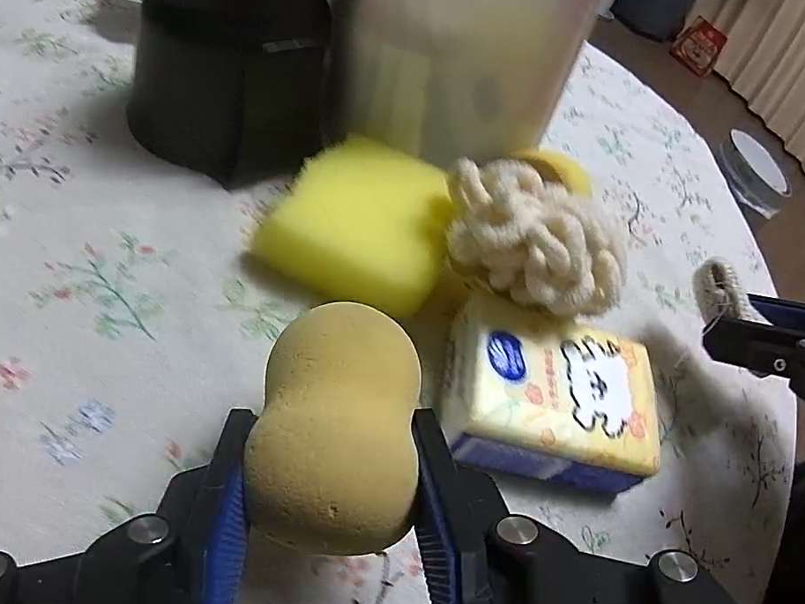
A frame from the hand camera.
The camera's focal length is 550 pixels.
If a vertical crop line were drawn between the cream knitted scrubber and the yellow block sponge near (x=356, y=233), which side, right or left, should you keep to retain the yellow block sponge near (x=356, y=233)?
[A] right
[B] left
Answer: [B]
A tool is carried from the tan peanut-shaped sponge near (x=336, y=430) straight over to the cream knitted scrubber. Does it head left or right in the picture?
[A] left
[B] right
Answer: [B]
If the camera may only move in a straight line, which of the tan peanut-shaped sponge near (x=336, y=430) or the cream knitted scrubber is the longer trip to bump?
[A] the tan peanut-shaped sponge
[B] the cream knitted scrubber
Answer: [B]
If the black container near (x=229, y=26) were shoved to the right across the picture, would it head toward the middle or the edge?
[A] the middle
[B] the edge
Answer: [A]
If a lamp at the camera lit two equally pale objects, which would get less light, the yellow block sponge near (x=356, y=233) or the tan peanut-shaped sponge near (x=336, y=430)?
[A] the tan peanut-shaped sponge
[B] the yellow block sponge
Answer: [B]
